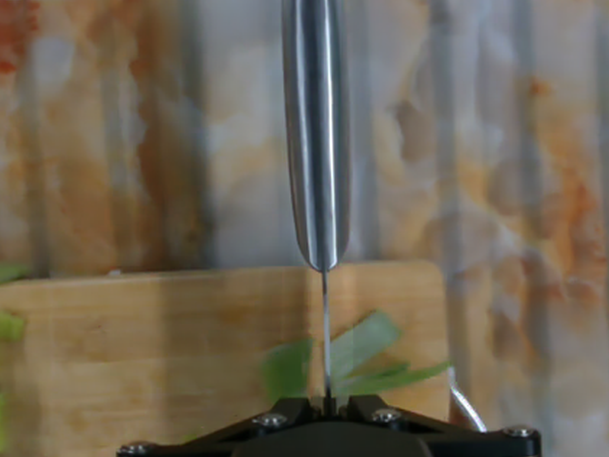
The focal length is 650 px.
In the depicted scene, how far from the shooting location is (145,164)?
32.2 centimetres

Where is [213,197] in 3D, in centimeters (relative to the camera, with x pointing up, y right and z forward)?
(1.5, -4.5, 32.2)

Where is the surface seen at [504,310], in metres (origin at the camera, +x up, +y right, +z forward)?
(-0.041, 0.099, 0.320)

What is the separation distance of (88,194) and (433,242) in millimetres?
170

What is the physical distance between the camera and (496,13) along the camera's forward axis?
0.316 metres

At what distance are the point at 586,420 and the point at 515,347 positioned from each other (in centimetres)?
5.1

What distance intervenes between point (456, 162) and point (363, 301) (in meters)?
0.082

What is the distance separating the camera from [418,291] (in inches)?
12.20

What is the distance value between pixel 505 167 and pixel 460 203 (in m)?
0.028

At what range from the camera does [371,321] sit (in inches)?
12.12

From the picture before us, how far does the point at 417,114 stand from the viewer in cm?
31.8

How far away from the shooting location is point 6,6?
1.057 ft

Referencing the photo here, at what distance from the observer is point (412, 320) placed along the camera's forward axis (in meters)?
0.309

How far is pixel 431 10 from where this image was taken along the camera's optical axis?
1.039 ft

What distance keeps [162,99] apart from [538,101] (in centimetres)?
18.3

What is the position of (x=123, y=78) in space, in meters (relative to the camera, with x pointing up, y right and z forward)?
(0.072, -0.087, 0.321)

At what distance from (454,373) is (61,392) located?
0.188m

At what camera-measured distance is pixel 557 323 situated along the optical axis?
320 millimetres
